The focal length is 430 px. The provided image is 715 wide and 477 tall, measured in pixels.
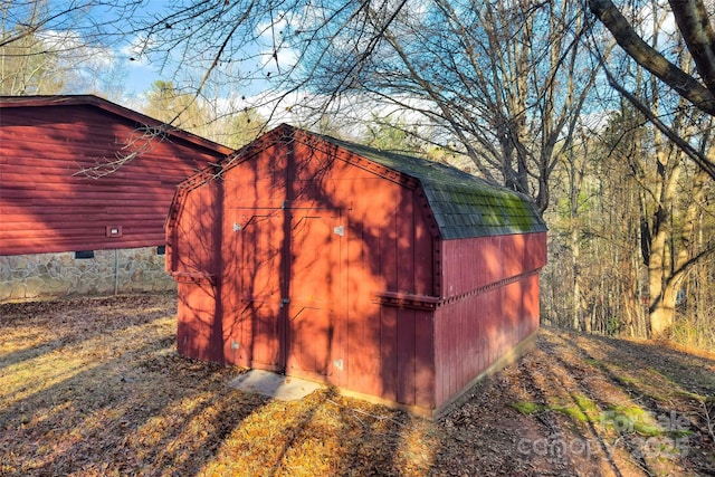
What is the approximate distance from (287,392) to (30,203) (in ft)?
31.5

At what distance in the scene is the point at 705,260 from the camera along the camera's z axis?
1419cm

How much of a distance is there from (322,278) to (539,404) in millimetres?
3500

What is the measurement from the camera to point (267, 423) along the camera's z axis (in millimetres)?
4883

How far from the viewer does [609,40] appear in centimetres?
1153

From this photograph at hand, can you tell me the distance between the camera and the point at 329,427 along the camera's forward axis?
484 cm

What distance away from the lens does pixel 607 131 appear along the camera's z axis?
12375 millimetres

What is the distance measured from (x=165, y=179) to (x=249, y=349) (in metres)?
9.33

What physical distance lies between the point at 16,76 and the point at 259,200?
805 inches

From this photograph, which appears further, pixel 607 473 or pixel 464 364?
pixel 464 364

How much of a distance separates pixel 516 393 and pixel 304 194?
429 cm

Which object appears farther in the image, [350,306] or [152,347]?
[152,347]

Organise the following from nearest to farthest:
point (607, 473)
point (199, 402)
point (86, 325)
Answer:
point (607, 473) → point (199, 402) → point (86, 325)

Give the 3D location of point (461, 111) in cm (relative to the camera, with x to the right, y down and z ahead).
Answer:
(314, -383, 1284)

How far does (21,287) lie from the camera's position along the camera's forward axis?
11031 millimetres

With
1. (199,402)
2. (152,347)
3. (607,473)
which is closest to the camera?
(607,473)

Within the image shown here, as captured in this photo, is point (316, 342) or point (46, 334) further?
point (46, 334)

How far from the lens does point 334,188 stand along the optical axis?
19.2 feet

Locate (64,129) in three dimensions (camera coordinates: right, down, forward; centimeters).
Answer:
(-788, -294, 1148)

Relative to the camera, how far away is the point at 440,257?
4953 millimetres

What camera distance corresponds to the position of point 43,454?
4160 millimetres

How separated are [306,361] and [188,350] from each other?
2.50 meters

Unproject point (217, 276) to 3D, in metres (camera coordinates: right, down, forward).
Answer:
(-2.27, 0.62, 6.93)
